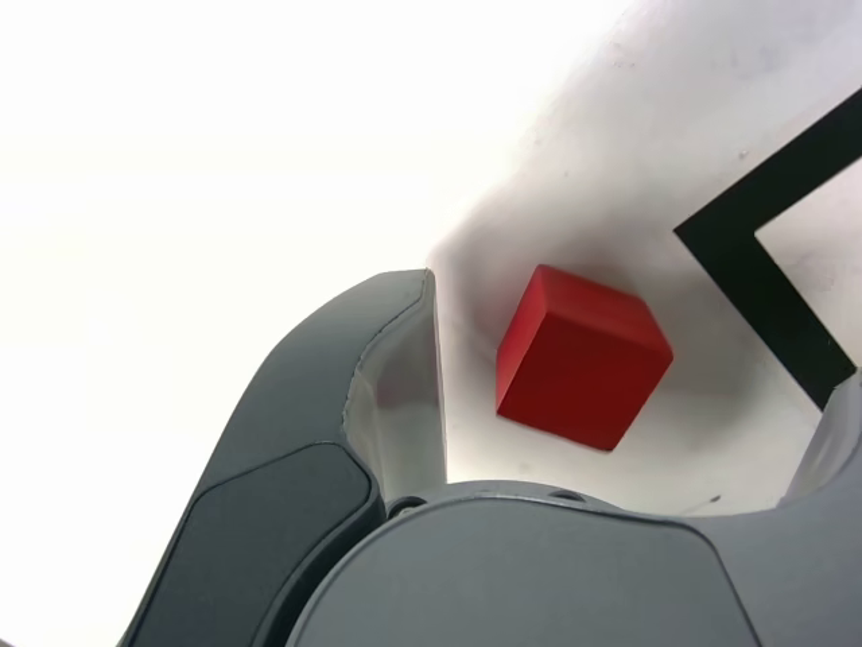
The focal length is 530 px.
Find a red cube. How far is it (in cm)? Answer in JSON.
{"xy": [585, 353], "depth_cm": 15.2}
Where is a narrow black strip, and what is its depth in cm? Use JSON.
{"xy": [717, 235], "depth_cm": 17.1}
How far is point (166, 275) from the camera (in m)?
0.203
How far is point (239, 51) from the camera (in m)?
0.162
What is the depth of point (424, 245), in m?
0.185
